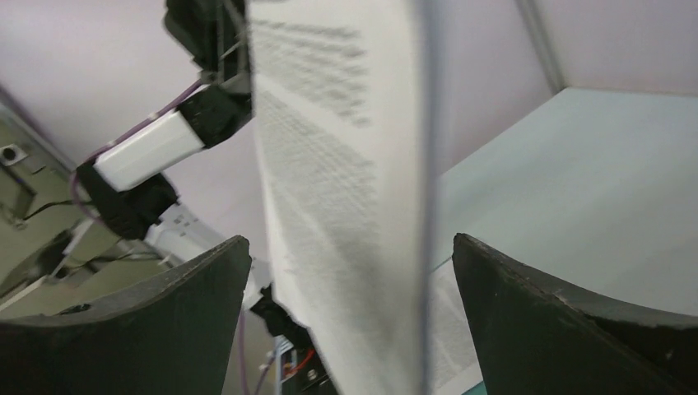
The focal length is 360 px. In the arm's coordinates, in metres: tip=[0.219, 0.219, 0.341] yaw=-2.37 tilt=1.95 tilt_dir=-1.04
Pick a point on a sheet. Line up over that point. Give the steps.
Sheet: pixel (342, 136)
Where the gripper would land: (349, 243)
Error right in the picture ~ 0.022 m
Error up in the picture ~ -0.002 m
Picture right, in the arm's axes = (cos(yaw), sin(yaw)) = (cos(-2.37), sin(-2.37)) = (-0.717, -0.697)
Picture up, in the arm's axes = (-sin(yaw), cos(yaw)) = (0.697, -0.717)
Move = error right * picture right + error up * picture up = 0.022 * (-0.717, -0.697) + (-0.002) * (0.697, -0.717) = (-0.017, -0.014) m
New position = tip + move = (0.219, 0.219) + (-0.017, -0.014) = (0.202, 0.205) m
Length of the move = sqrt((-0.017)**2 + (-0.014)**2) = 0.022 m
Lined up before moving (within 0.02 m)? 0.022 >= 0.02, so no
